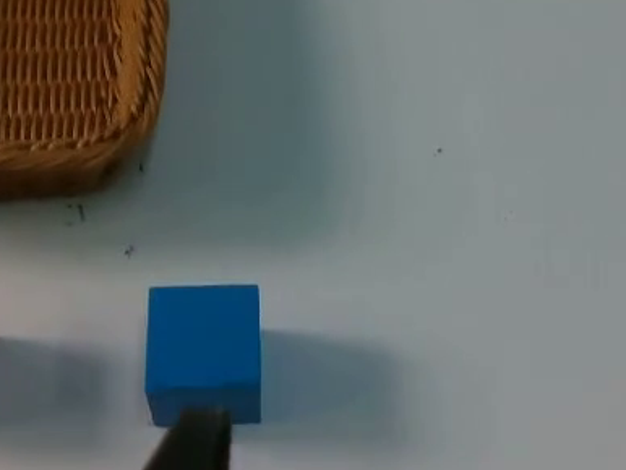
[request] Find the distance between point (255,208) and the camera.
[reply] 53 cm
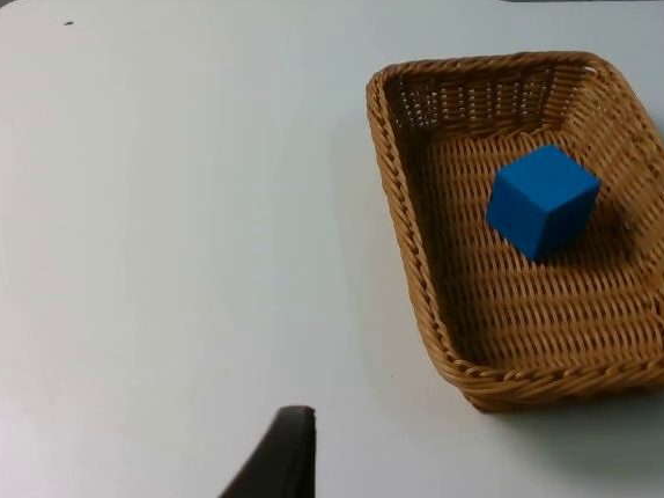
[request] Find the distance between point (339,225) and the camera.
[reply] 54 cm
